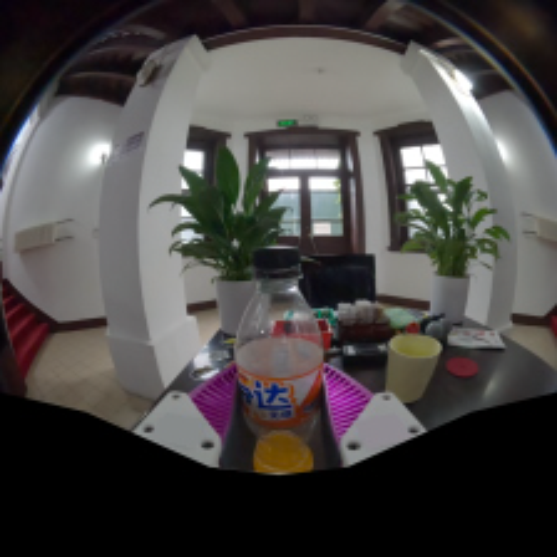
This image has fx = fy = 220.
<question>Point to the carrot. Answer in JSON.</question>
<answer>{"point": null}</answer>
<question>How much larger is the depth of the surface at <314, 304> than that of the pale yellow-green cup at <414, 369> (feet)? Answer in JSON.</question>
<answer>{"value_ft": 2.7}</answer>
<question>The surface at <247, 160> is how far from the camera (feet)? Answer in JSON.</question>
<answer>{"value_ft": 10.8}</answer>
